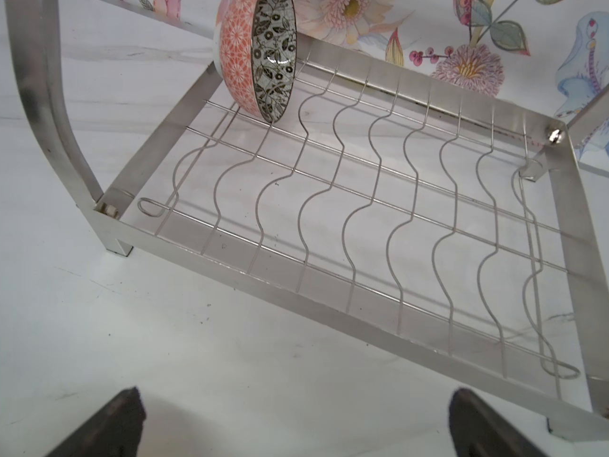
Q: Relative to the gripper, is the dish rack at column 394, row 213 on the left? Answer in JSON.
A: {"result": false}
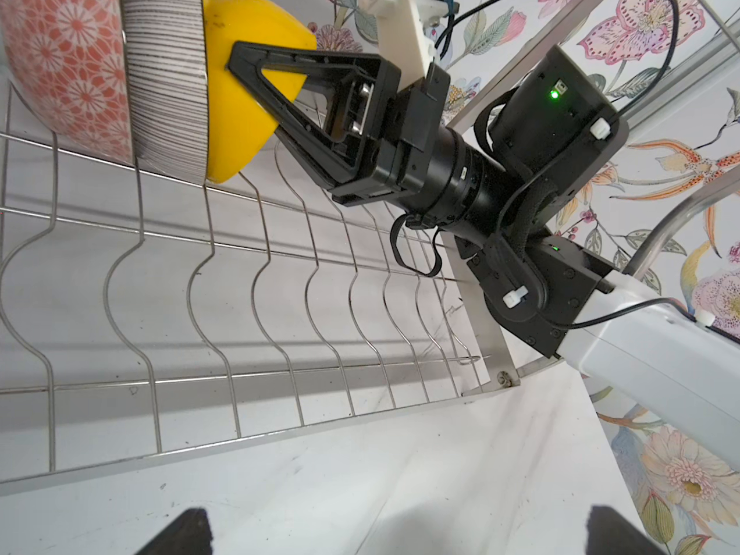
Q: Relative to the gripper, is the pink bowl at column 58, row 7 on the left? Answer in JSON.
A: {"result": true}
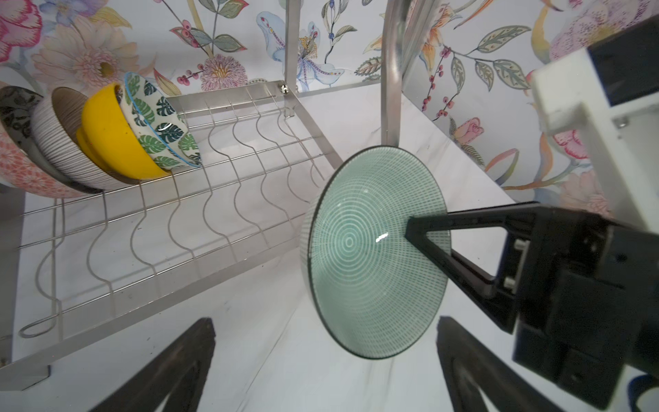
Q: Relative to the gripper, is the glossy yellow bowl at column 111, row 145 on the left? Answer in JSON.
A: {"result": true}
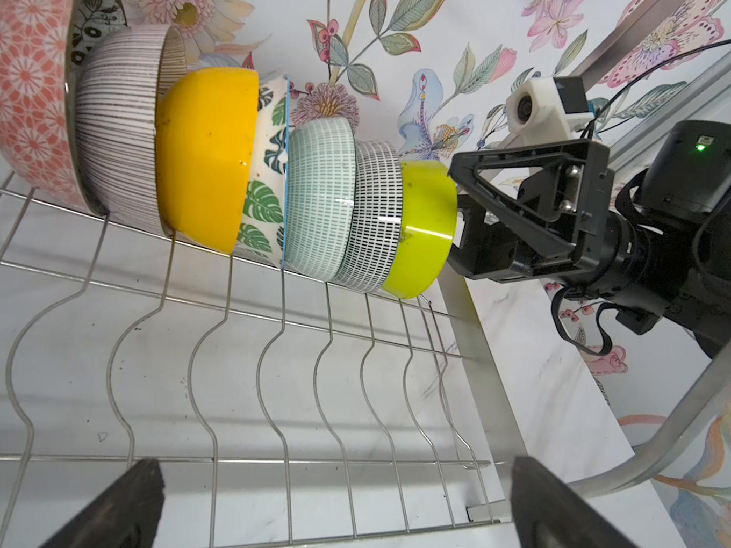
Q: Relative to the gripper, is the dish rack at column 86, row 345 on the left? Answer in JSON.
A: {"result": true}
